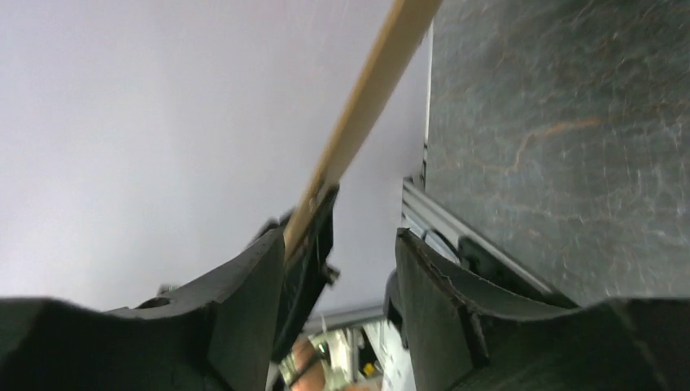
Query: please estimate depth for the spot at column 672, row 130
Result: 23.5 cm
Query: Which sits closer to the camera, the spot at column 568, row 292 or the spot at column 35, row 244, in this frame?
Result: The spot at column 568, row 292
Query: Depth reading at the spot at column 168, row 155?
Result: 56.4 cm
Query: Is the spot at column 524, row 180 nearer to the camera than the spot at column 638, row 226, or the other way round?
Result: The spot at column 638, row 226
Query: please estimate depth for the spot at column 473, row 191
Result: 46.8 cm
